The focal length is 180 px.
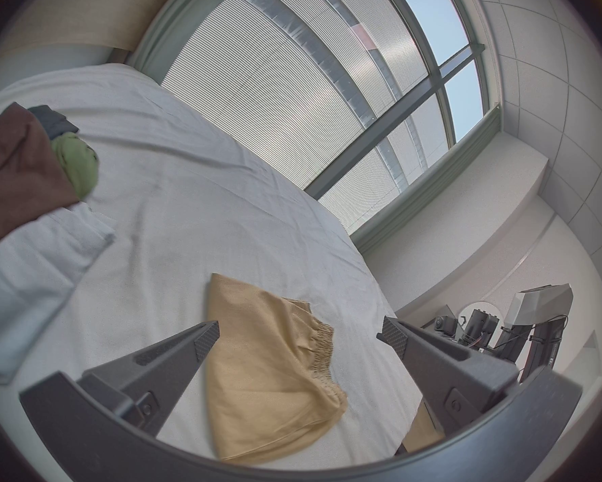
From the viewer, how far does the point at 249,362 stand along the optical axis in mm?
193

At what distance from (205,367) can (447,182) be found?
2.50 metres

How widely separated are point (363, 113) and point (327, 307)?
1.43 m

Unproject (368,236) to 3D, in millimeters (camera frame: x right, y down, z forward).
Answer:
(735, -48, 1850)

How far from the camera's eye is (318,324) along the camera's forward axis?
1.042ft

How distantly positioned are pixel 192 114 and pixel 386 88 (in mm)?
1401

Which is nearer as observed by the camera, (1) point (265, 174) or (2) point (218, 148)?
(2) point (218, 148)

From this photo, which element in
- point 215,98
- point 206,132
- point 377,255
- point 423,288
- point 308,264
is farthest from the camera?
point 377,255

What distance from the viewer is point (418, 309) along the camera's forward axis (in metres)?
2.07

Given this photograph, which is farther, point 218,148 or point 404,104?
point 404,104

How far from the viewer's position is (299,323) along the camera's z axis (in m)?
0.29

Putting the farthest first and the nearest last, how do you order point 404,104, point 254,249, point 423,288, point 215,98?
1. point 423,288
2. point 404,104
3. point 215,98
4. point 254,249

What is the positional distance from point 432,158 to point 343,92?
1256 mm

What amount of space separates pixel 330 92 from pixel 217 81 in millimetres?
749

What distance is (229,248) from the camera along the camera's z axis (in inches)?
13.61

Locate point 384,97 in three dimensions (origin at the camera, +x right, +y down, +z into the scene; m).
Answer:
(0.686, -1.151, 1.081)

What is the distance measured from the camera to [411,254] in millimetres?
1775

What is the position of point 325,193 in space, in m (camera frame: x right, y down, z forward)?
(0.216, -0.410, 1.489)

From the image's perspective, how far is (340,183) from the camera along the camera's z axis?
57.35 inches

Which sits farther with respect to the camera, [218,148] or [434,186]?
[434,186]

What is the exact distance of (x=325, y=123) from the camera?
1142 millimetres

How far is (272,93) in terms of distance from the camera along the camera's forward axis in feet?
2.93

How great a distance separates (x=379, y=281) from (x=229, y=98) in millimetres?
2171
